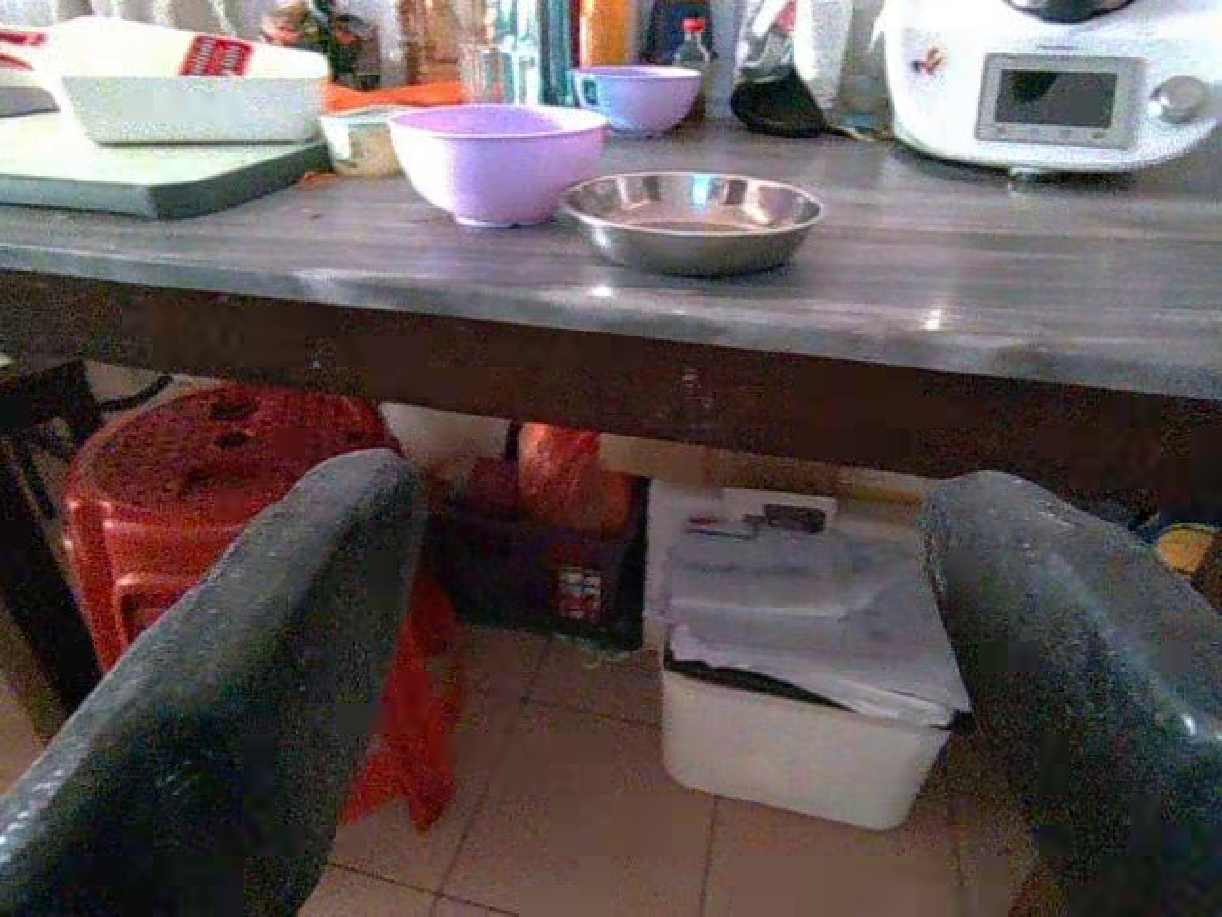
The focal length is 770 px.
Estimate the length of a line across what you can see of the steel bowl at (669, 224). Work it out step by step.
Physical size ~ 12.5 cm
Edges: (581, 224), (814, 224)
Size in the image = 814 - 581 = 233 px
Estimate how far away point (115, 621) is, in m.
0.726
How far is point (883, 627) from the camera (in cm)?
84.6
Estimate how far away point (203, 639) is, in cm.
6.1
